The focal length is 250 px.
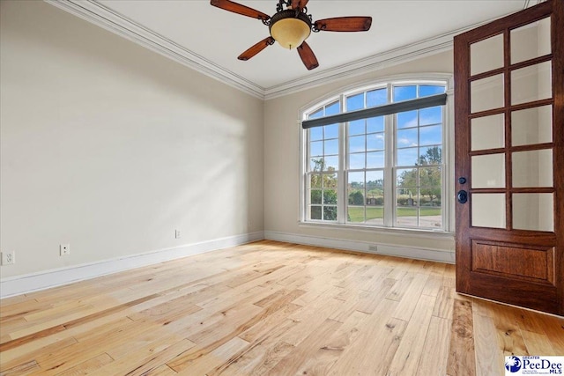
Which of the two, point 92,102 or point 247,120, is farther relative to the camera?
point 247,120

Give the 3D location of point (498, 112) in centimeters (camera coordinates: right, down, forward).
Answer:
(197, -69, 230)

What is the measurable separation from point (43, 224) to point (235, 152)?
2.87 meters

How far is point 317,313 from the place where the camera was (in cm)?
206

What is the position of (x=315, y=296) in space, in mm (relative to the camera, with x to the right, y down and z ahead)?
(321, 1026, 2391)

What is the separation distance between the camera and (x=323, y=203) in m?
4.75

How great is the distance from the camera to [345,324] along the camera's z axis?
1888 mm

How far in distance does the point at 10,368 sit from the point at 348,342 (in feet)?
6.50

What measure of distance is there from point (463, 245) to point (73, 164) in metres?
4.17

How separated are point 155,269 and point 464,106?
394cm

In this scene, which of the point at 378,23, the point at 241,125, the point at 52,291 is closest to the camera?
the point at 52,291

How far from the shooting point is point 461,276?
8.07ft

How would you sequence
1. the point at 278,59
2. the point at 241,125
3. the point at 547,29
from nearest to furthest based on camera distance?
the point at 547,29
the point at 278,59
the point at 241,125

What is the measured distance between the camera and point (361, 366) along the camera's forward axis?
143cm

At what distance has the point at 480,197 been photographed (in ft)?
7.90

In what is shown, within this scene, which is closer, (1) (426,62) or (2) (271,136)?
(1) (426,62)

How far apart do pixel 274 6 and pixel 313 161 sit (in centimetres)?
263

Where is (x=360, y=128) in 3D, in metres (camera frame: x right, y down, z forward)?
(1.34, -1.02, 4.30)

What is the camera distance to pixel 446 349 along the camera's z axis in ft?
5.17

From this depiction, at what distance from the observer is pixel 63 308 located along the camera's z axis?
2158mm

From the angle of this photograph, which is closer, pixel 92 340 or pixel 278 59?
pixel 92 340

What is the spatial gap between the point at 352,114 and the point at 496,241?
274cm

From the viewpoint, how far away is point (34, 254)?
2518 millimetres
